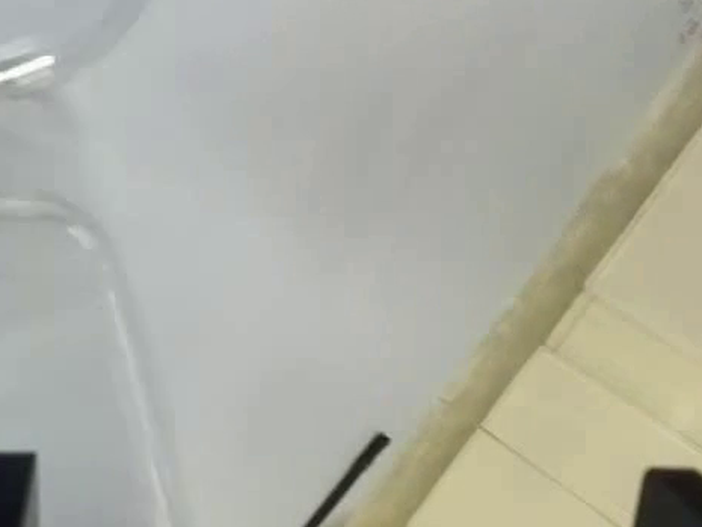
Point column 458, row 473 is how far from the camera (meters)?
That's 5.00 m.
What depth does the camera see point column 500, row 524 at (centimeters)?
It's about 489 cm away.
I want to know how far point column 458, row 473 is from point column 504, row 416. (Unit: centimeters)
Somewhere around 32 cm.
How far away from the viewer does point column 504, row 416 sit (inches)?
It's roughly 197 in from the lens.
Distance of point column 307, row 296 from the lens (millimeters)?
Roughly 645 mm.
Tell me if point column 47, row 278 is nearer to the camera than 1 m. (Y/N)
Y
